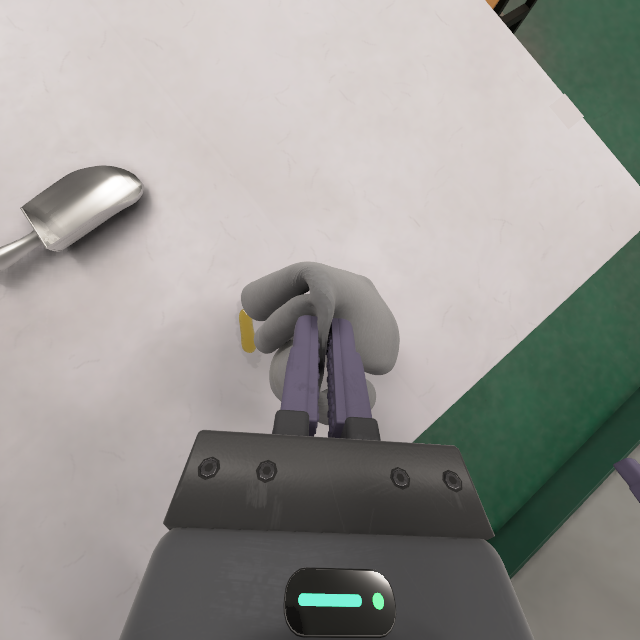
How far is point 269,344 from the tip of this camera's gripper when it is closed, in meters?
0.10

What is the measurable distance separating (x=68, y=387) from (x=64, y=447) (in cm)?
7.5

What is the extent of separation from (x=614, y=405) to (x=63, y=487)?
6.191 ft

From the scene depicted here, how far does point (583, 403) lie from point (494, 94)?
4.611ft

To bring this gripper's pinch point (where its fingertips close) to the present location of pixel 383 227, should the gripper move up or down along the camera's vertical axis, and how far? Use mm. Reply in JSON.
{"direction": "up", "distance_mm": 140}

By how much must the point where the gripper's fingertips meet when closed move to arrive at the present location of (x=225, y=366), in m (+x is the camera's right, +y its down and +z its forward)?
(-0.129, 0.058, 0.217)

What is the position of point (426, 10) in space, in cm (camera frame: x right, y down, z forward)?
(16.7, -48.5, 40.3)

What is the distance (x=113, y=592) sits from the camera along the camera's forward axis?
32.1cm

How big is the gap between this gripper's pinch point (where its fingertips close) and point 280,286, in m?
0.05

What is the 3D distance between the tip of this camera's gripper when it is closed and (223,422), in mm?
282

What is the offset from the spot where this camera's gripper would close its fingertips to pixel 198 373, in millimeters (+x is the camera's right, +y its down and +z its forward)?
(-164, 67, 214)

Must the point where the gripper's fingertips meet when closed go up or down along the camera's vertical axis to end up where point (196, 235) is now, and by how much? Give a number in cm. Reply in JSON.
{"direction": "up", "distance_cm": 12.2}

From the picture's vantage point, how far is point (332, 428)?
89 mm

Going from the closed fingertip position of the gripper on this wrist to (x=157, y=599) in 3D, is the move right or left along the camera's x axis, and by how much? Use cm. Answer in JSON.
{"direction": "left", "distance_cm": 2.8}

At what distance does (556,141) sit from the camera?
1.330 ft

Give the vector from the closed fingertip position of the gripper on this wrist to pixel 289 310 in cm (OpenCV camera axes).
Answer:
(-1.9, -1.0, 1.3)

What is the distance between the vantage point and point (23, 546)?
0.32 metres

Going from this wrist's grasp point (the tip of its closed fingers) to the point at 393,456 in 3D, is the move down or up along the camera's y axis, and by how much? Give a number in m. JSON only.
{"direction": "down", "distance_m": 0.030}

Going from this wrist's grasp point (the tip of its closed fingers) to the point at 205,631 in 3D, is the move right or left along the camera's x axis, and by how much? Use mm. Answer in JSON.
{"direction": "left", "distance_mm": 19}

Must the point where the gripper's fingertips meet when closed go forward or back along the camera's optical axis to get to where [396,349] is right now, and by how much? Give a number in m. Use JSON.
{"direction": "forward", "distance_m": 0.118}
